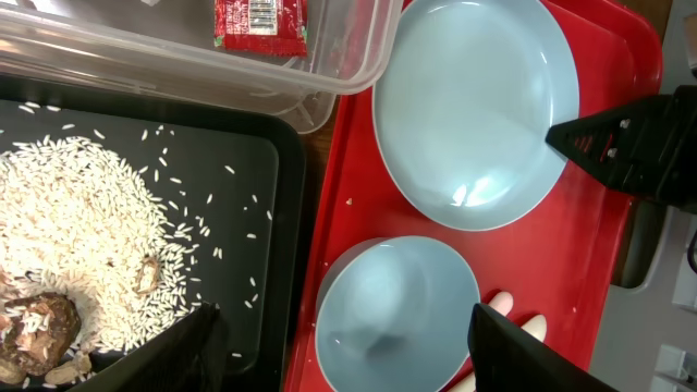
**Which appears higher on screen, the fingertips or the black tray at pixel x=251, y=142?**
the black tray at pixel x=251, y=142

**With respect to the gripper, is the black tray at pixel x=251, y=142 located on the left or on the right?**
left

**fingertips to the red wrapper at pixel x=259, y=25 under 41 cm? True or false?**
true

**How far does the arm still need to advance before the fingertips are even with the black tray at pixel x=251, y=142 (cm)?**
about 15.1 cm

